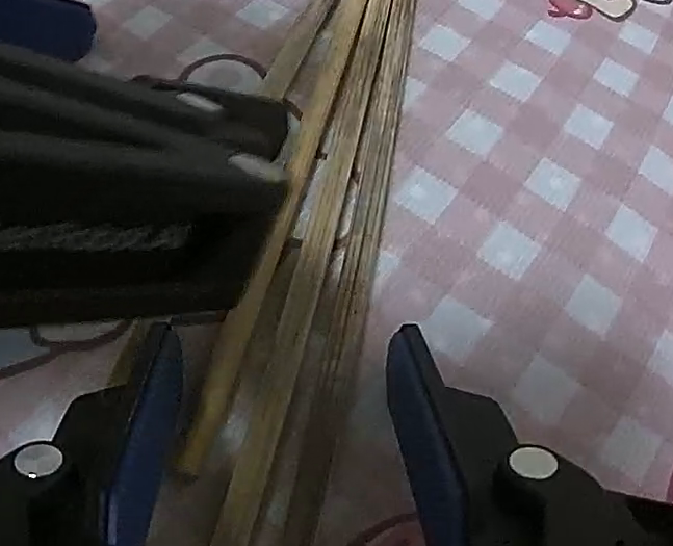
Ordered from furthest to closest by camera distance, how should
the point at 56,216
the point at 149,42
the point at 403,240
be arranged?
the point at 149,42 → the point at 403,240 → the point at 56,216

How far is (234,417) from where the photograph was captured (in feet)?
0.405

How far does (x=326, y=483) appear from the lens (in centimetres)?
11.8

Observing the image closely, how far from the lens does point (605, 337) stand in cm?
13.5

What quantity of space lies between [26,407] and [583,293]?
123 millimetres

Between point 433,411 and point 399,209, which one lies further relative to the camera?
point 399,209

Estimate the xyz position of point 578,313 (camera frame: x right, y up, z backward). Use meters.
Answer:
(0.054, -0.010, -0.138)

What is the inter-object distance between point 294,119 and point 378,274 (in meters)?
0.047

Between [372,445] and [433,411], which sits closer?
[433,411]

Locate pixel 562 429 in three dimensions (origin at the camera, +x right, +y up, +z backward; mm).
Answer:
(47, -33, -126)

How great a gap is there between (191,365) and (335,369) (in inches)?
1.13

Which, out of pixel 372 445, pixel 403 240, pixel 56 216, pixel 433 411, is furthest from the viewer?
pixel 403 240

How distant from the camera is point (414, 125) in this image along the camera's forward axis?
159 millimetres

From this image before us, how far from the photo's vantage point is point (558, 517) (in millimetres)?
72

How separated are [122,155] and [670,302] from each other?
0.426ft

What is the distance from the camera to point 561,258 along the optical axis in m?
0.144

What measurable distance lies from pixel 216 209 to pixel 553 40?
0.144 meters

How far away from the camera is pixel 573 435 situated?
0.410 feet

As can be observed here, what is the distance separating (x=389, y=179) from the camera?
5.93 inches

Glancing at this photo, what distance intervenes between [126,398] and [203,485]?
3.4 cm

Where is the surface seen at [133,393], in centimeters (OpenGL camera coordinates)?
(-3.0, -1.9, -9.2)

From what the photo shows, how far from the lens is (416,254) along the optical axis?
0.142 meters

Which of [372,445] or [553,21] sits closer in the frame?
[372,445]
